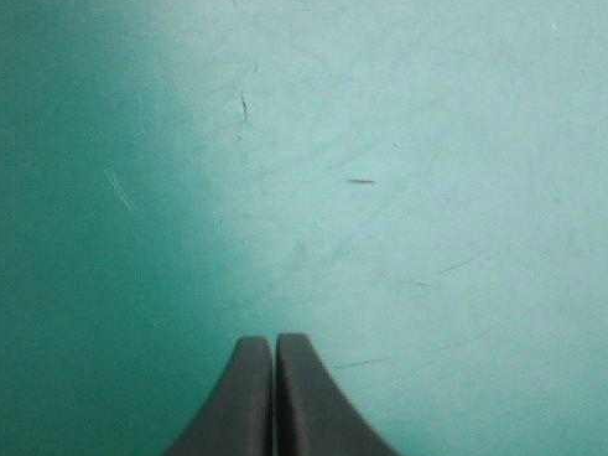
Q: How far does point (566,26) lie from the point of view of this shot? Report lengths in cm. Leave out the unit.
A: 22.5
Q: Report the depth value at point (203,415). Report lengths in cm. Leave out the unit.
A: 8.6
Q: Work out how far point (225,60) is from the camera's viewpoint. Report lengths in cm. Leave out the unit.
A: 21.7
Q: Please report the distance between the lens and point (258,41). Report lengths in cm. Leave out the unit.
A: 21.9
